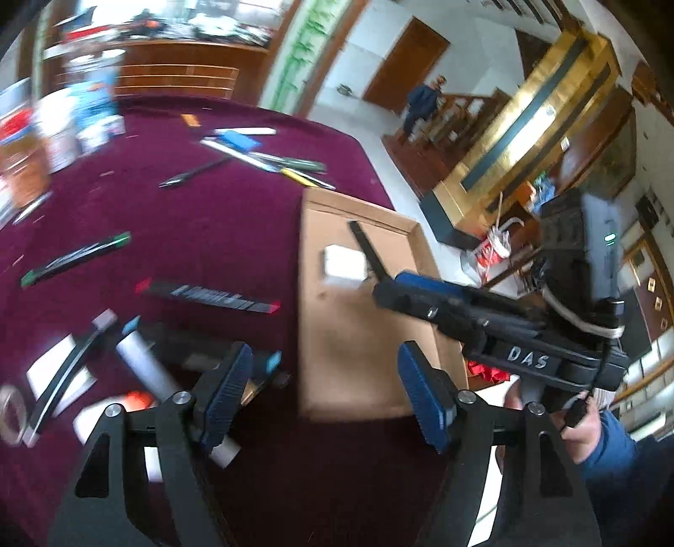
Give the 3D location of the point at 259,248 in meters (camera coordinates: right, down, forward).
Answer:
(-0.082, -0.036, 0.321)

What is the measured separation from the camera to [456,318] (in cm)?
11.7

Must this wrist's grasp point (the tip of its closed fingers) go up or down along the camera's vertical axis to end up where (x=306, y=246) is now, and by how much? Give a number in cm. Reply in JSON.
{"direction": "up", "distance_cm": 7.6}

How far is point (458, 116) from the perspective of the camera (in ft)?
8.88

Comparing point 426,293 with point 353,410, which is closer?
point 426,293

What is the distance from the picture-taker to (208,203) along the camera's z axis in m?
0.33

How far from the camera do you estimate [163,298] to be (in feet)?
0.77

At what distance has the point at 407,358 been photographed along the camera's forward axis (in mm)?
100

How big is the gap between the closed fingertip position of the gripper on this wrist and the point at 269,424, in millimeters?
141

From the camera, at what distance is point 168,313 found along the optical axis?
0.23m

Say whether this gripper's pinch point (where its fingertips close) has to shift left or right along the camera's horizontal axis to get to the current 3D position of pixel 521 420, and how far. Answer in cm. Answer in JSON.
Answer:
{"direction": "right", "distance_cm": 6.3}

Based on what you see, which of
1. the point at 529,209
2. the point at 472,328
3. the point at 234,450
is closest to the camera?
the point at 472,328

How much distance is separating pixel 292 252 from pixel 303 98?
1.17 m

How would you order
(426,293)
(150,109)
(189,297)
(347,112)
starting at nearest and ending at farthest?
(426,293) < (189,297) < (150,109) < (347,112)

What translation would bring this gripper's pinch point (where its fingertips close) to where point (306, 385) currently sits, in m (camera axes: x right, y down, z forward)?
(-0.016, 0.064, 0.092)

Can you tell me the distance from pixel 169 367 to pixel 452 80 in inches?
226.10

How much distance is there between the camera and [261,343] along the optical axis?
0.26 metres

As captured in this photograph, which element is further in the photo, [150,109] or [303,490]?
[150,109]

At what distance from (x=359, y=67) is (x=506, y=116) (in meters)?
3.24

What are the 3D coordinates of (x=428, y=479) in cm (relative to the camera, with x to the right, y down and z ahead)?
(12.8, 24.7, 22.7)

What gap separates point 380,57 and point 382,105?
1021mm

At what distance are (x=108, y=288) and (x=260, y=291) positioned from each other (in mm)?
177

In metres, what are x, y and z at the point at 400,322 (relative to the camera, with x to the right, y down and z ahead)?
(0.104, 0.062, 0.338)

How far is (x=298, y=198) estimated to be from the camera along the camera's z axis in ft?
1.34

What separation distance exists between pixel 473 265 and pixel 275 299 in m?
2.25

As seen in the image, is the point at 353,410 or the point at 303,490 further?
the point at 353,410

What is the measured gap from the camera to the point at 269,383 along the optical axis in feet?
0.77
